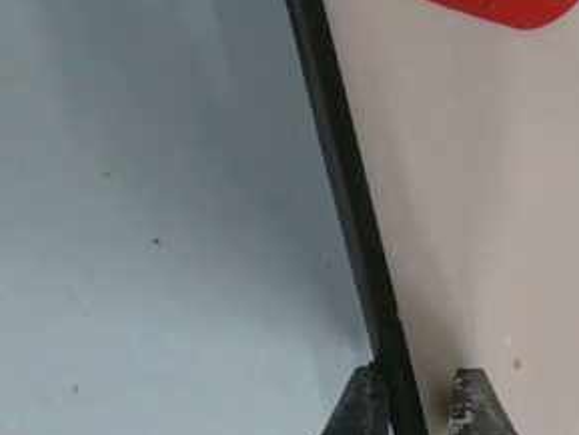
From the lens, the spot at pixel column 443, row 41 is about 0.138 metres away.
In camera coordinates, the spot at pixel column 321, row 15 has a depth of 0.139 metres.
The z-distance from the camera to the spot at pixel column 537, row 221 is 0.146 metres.
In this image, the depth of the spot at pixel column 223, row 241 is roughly 0.153 metres.
